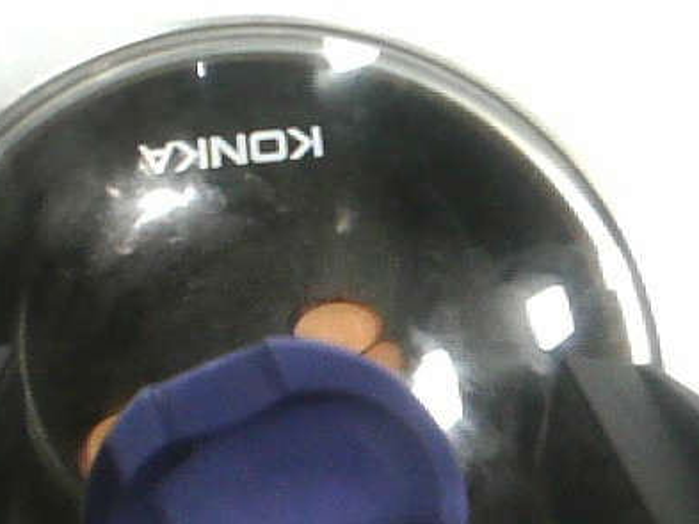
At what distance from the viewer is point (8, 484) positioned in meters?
0.098

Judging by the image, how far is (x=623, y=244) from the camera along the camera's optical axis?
7.46 inches

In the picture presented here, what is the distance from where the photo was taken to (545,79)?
0.277 metres

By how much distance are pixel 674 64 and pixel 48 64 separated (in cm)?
19.4

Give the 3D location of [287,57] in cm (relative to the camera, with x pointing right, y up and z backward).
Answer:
(-1.3, 4.3, -18.1)

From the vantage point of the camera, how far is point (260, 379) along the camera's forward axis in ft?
0.450

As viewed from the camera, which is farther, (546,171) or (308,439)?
(546,171)

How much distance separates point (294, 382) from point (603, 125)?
0.589ft

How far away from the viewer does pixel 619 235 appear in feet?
0.621

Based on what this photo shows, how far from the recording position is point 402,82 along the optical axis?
0.182 meters

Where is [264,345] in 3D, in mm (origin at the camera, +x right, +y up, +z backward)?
(-13, -13, -137)

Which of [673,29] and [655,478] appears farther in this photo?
[673,29]

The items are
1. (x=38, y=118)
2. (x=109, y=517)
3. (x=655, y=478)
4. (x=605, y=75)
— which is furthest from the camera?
(x=605, y=75)

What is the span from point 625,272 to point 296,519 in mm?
90

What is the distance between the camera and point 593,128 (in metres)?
0.280

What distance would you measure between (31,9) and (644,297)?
0.190 meters

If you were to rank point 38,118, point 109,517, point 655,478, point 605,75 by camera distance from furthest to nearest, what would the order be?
point 605,75 → point 38,118 → point 109,517 → point 655,478

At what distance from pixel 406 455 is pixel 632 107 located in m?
0.179

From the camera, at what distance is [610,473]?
3.61 inches

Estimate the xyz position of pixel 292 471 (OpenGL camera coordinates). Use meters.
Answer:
(-0.009, -0.034, -0.142)

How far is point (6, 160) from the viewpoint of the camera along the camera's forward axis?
0.574 ft

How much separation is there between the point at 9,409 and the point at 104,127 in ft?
0.315

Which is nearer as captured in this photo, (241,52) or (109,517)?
(109,517)
